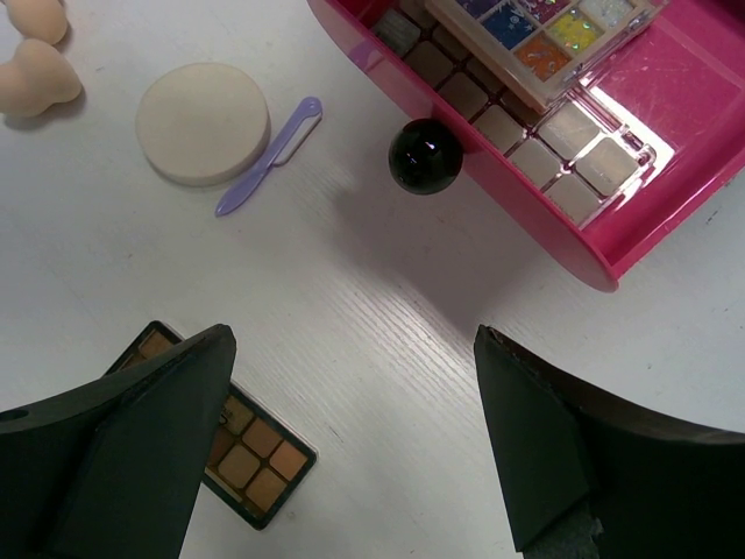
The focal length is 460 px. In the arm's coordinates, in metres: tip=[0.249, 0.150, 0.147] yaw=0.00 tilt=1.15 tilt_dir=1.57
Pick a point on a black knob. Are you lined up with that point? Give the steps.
Black knob: at (425, 156)
Spot straight below the gripper: (358, 371)
Gap right in the picture ≈ 0.026 m
Gap up in the picture ≈ 0.073 m
Picture right, in the arm's axes = (cos(yaw), sin(yaw)) = (cos(0.00), sin(0.00)) = (1.000, 0.000)
Picture up, in the arm's axes = (-sin(yaw), cos(yaw)) = (0.000, 1.000)
Move = gap right · picture right + gap up · picture up = 0.026 · (1.000, 0.000) + 0.073 · (0.000, 1.000) = (0.026, 0.073) m
Goal = tip + move = (0.249, 0.150) + (0.026, 0.073) = (0.275, 0.223) m
Distance to move = √(0.026² + 0.073²) = 0.077 m
Lined up (within 0.02 m)? 0.077 ≥ 0.02, so no
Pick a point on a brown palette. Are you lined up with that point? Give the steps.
Brown palette: at (260, 462)
Spot straight below the gripper: (358, 371)
Gap right in the picture ≈ -0.055 m
Gap up in the picture ≈ -0.053 m
Picture right, in the arm's axes = (cos(yaw), sin(yaw)) = (cos(0.00), sin(0.00)) = (1.000, 0.000)
Picture up, in the arm's axes = (-sin(yaw), cos(yaw)) = (0.000, 1.000)
Move = gap right · picture right + gap up · picture up = -0.055 · (1.000, 0.000) + (-0.053) · (0.000, 1.000) = (-0.055, -0.053) m
Goal = tip + move = (0.249, 0.150) + (-0.055, -0.053) = (0.194, 0.097) m
Distance to move = √((-0.055)² + (-0.053)²) = 0.076 m
Lined up (within 0.02 m)? 0.076 ≥ 0.02, so no
